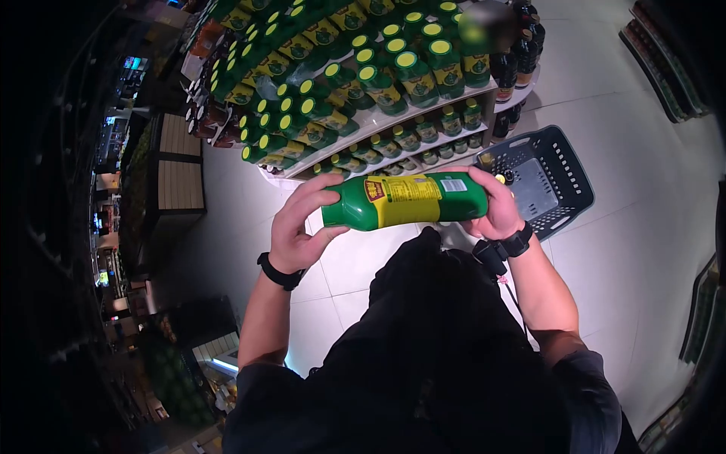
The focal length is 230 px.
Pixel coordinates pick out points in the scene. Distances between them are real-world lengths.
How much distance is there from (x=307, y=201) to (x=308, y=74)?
0.56 metres

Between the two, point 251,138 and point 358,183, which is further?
point 251,138

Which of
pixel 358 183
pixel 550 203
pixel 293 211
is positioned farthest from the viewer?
pixel 550 203

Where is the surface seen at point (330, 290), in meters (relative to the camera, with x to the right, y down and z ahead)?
(-0.383, 0.431, 1.708)

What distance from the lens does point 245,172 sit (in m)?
1.86

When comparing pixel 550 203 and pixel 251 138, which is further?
pixel 550 203

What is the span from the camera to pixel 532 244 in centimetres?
31.3

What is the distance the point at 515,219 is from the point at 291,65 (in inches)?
27.14

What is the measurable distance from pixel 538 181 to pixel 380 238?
1.08 metres

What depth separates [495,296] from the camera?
388 mm

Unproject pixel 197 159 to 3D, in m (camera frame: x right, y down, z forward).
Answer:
(-2.308, -0.932, 2.148)

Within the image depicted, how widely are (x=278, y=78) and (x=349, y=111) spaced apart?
255mm

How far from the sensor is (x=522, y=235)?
31.5cm

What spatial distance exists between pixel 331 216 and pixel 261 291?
0.17 m

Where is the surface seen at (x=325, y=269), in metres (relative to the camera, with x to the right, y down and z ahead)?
(-0.417, 0.270, 1.719)

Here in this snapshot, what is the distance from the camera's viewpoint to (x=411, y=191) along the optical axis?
28.5 cm

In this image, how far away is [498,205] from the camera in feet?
0.99

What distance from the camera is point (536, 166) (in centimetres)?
114.1

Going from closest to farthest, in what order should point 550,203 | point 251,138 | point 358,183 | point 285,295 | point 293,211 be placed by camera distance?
1. point 293,211
2. point 358,183
3. point 285,295
4. point 251,138
5. point 550,203

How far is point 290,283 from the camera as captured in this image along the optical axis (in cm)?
32.9

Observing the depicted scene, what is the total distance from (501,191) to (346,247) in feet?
4.55

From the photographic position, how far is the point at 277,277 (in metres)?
0.31
